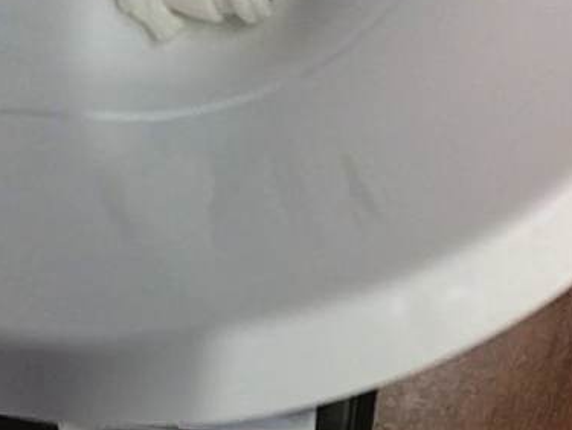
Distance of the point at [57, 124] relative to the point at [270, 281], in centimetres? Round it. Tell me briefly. The straight-line distance between the point at [270, 281] and the point at [57, 124] is 6 centimetres.
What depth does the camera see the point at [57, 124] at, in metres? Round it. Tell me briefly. The point at [57, 124] lies at roughly 0.08 metres from the camera.
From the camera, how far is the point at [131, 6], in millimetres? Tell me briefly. The point at [131, 6] has a depth from the camera of 95 millimetres.
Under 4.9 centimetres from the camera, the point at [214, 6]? No
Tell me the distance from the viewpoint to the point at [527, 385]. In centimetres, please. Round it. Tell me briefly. The point at [527, 385] appears at a camera distance of 13 centimetres.
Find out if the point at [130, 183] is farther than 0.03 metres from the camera Yes
